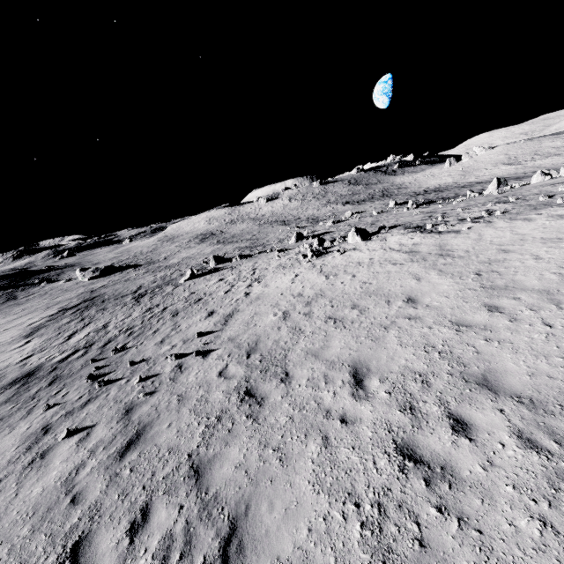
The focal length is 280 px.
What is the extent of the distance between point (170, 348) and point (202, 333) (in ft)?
4.84

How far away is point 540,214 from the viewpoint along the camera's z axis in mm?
12461

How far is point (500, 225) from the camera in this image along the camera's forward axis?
13.1 m

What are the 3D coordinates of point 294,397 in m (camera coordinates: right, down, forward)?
(0.31, 2.81, 6.88)

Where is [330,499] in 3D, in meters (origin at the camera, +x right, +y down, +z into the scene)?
(0.76, 3.39, 4.41)

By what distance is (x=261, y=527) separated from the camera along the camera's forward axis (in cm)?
432

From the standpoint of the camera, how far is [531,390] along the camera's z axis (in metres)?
5.02

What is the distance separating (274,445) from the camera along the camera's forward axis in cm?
569

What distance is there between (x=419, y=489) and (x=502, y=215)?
15164 millimetres

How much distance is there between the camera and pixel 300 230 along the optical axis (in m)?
47.2

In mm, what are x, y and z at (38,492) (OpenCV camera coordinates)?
(-5492, 4737, 6355)

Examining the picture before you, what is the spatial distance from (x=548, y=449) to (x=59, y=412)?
12935 millimetres

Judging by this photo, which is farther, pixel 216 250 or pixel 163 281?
pixel 216 250

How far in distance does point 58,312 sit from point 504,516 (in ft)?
123

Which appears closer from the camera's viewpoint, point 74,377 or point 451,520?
point 451,520

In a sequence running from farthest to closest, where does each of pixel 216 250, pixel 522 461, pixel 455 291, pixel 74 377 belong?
pixel 216 250, pixel 74 377, pixel 455 291, pixel 522 461

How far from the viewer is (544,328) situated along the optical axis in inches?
247

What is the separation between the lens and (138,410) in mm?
8352

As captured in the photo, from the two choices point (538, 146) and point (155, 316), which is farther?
point (538, 146)

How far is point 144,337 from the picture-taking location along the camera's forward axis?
1515 cm

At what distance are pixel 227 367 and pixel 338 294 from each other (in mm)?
5581

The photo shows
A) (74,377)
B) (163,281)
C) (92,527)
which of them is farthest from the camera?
(163,281)

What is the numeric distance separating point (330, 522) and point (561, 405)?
4.16 meters
